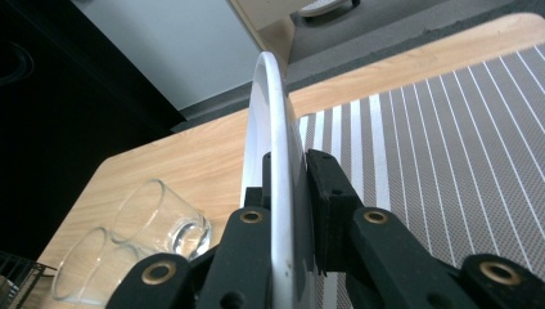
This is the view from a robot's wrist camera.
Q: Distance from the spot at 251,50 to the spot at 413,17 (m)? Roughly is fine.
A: 0.8
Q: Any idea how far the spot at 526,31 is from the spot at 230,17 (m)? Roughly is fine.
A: 1.4
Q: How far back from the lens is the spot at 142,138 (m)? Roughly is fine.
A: 1.7
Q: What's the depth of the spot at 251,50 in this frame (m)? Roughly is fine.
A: 1.5
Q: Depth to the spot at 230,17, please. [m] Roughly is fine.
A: 1.4
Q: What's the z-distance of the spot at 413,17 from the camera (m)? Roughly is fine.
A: 1.3
